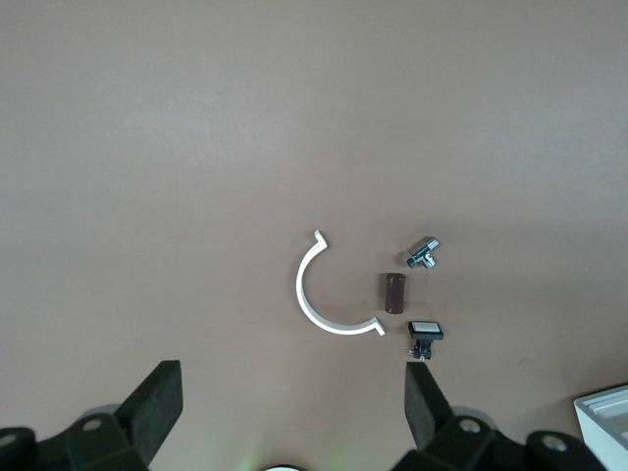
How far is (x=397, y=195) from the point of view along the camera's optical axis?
1.957 ft

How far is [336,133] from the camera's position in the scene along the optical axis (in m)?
0.583

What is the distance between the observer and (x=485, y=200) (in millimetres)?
592

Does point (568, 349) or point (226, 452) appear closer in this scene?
point (568, 349)

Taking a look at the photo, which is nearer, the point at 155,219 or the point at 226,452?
the point at 155,219

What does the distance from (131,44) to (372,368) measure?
0.644m

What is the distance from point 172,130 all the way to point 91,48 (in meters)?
0.169

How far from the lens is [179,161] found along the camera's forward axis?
1.970 feet

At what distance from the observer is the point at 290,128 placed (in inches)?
23.00

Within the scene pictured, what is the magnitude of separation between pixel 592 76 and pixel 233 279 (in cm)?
62.8

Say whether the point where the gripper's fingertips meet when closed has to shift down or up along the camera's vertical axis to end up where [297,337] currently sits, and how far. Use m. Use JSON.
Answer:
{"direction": "down", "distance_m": 0.103}

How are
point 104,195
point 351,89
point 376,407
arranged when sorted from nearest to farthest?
1. point 351,89
2. point 104,195
3. point 376,407

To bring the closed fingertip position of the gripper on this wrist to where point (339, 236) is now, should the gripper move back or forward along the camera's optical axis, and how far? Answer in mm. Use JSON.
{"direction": "forward", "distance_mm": 448}

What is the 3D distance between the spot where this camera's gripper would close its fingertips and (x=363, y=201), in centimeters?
46.0

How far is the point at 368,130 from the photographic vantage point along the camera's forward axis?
0.580 meters

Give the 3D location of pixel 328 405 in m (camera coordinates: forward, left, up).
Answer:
(0.669, -0.020, -0.293)

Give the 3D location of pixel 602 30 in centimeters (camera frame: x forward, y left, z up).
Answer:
(54.1, -40.9, 29.9)

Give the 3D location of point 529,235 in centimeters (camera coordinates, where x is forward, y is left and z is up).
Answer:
(59.8, -33.6, 0.7)

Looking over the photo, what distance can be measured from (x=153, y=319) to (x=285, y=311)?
0.751ft

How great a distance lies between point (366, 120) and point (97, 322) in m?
0.567

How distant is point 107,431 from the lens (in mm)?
108

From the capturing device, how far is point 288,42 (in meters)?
0.562

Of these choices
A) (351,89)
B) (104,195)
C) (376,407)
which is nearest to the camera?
(351,89)

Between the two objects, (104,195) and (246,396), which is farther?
(246,396)

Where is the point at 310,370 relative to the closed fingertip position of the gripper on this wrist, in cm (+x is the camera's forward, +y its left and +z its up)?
(49.3, 0.1, -16.4)

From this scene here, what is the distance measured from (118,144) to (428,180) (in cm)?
49.2

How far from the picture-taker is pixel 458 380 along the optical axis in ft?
2.130
